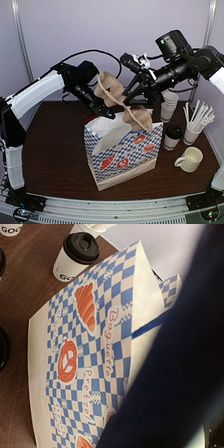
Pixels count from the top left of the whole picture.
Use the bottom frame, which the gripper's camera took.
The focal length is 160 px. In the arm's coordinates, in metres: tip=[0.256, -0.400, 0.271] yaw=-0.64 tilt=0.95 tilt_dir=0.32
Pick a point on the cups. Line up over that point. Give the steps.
Cups: pixel (76, 257)
Going straight down, the gripper lands at: (41, 395)
Offset right in the picture ≈ 0.000 m
Offset up in the picture ≈ 0.270 m
Picture right, in the arm's axes = (cos(yaw), sin(yaw)) = (cos(-0.64), sin(-0.64)) = (0.802, -0.597)
Picture up, in the arm's axes = (-sin(yaw), cos(yaw)) = (0.597, 0.802)
Move = offset right · picture right + offset up · picture up = 0.000 · (0.802, -0.597) + 0.270 · (0.597, 0.802) = (0.161, 0.217) m
Target = tip + move = (0.256, -0.400) + (0.161, 0.217) = (0.417, -0.183) m
Distance to move = √(0.161² + 0.217²) = 0.270 m
Lined up already (within 0.02 m)? 0.270 ≥ 0.02, so no
